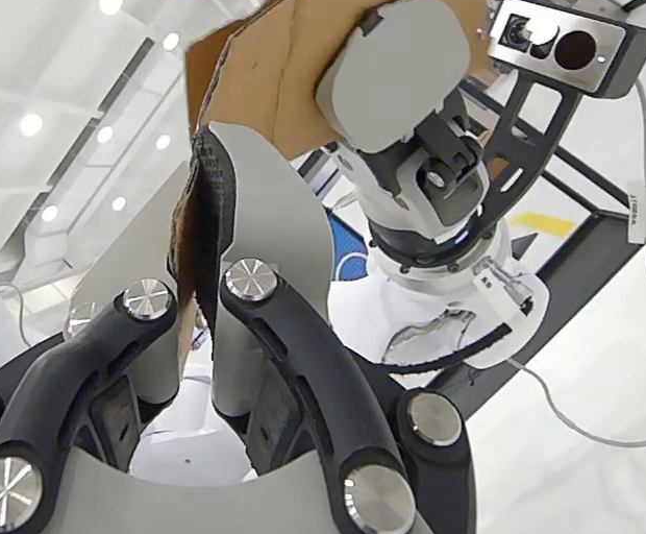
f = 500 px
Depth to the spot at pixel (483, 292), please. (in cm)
About 30.8 centimeters.
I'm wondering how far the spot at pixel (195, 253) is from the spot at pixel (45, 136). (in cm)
About 475.1 centimeters.
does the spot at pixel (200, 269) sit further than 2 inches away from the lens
Yes.
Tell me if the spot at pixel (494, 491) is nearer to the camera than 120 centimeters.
Yes.
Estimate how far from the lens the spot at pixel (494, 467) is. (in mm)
About 562 millimeters.
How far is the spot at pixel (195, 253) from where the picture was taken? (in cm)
About 11.5 centimeters.
